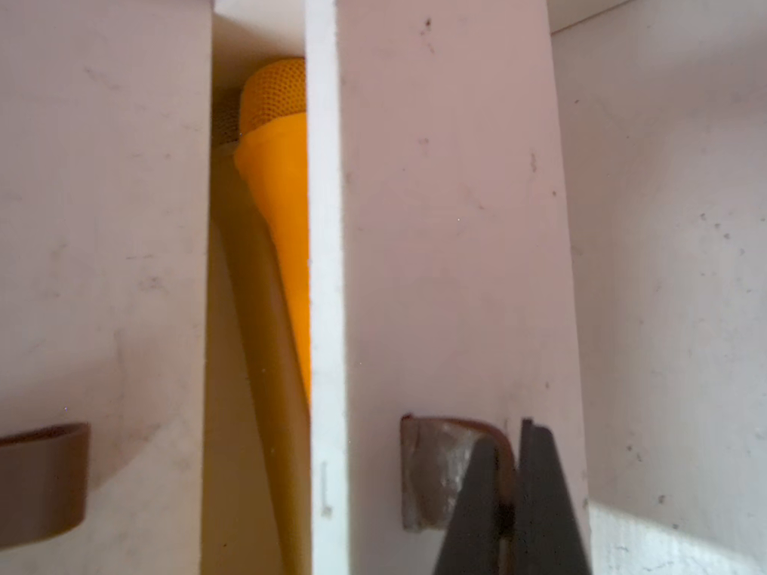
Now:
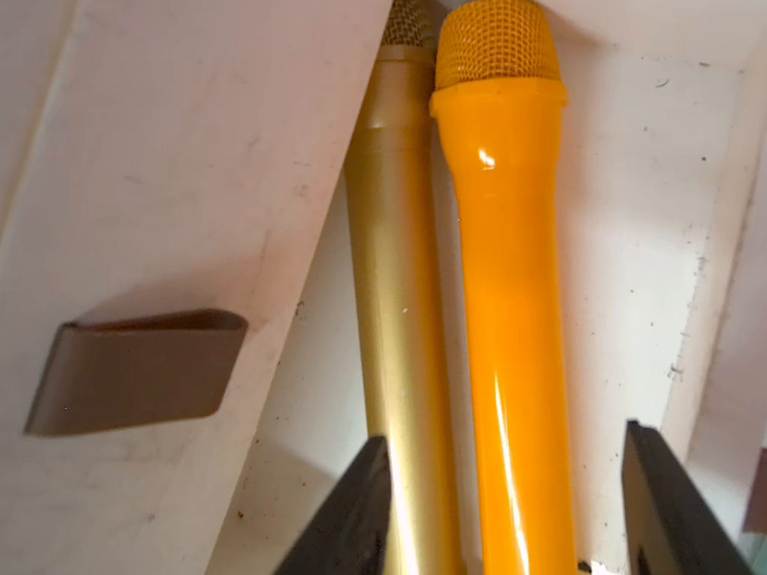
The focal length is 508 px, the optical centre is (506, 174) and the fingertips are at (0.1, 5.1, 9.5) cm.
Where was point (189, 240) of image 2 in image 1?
out of view
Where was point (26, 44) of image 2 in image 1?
out of view
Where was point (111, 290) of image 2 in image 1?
out of view
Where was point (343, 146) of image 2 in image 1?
[198, 228]
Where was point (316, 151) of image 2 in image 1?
[157, 240]
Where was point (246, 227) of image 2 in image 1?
[82, 333]
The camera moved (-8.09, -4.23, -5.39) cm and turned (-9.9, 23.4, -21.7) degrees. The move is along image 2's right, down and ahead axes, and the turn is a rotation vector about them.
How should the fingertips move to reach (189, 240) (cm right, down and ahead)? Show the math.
Match in image 1: out of view, so can't triangulate
Depth by eye ~ 11.3 cm
Right of the camera = (x - centre x) * depth / focal length = (189 - 506) * 11.3 / 508 = -7.1 cm
Down from the camera = (y - centre y) * depth / focal length = (240 - 174) * 11.3 / 508 = 1.5 cm
From the fingertips = (right, down, depth) - fingertips = (-7.1, 1.5, 11.3) - (0.1, 5.1, 9.5) = (-7.2, -3.6, 1.8) cm
Between the fingers? no
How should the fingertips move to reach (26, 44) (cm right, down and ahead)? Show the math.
Match in image 1: out of view, so can't triangulate
Depth by eye ~ 7.8 cm
Right of the camera = (x - centre x) * depth / focal length = (26 - 506) * 7.8 / 508 = -7.4 cm
Down from the camera = (y - centre y) * depth / focal length = (44 - 174) * 7.8 / 508 = -2.0 cm
From the fingertips = (right, down, depth) - fingertips = (-7.4, -2.0, 7.8) - (0.1, 5.1, 9.5) = (-7.5, -7.1, -1.7) cm
Between the fingers? no
